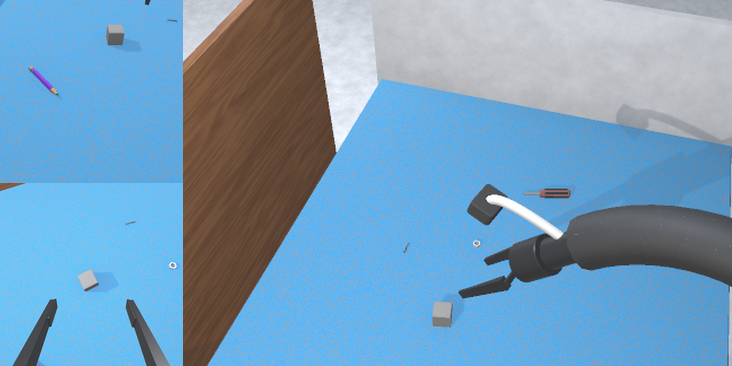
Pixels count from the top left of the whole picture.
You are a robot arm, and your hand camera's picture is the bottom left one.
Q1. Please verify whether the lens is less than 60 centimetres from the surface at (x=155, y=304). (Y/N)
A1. Y

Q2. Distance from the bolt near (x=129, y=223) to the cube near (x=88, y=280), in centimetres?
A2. 17.3

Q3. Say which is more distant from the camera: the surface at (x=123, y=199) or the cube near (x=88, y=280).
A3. surface at (x=123, y=199)

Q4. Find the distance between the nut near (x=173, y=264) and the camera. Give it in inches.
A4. 10.7

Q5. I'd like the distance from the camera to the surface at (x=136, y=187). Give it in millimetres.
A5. 331

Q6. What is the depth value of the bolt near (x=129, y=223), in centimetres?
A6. 30.6

